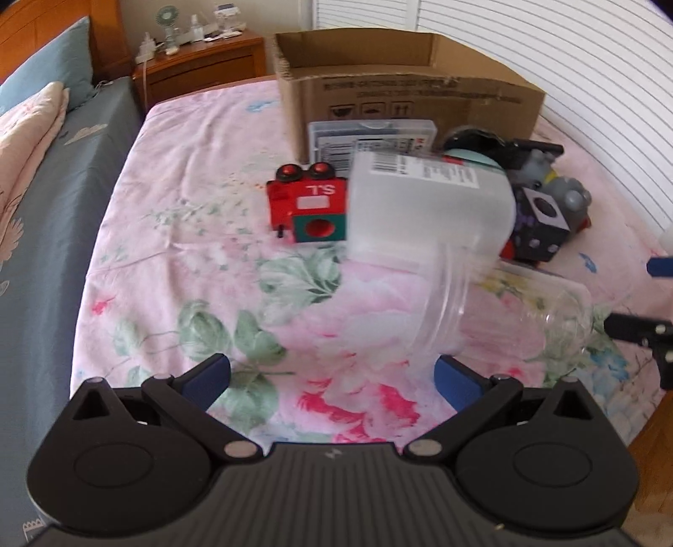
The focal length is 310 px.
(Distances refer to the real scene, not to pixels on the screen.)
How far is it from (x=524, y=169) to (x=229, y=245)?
0.238 metres

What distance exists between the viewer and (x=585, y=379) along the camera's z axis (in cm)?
13.8

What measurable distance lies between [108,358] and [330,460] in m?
0.165

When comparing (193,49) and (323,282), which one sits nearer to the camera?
(323,282)

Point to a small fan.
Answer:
(166,18)

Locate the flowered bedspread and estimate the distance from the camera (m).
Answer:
[189,261], 0.190 m

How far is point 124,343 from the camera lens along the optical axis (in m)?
0.156

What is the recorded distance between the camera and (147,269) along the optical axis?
0.186m

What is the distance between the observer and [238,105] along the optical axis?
1.048 feet

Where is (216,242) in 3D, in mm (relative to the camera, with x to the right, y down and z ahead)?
(-77, -27, 198)

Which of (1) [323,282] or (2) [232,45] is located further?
(2) [232,45]

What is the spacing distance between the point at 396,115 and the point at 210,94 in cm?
28.1

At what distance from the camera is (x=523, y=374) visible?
144mm

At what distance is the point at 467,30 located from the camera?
477 mm

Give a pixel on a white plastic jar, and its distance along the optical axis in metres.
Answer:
(425, 206), 0.137 metres

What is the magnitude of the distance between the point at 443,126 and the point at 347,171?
107 millimetres

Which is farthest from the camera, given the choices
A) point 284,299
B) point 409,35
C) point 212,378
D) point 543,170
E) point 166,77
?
point 166,77

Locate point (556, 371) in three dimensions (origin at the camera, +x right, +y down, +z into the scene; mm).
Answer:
(131, 52, 144)

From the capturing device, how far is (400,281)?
18.0 cm

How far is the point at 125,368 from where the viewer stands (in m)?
0.148
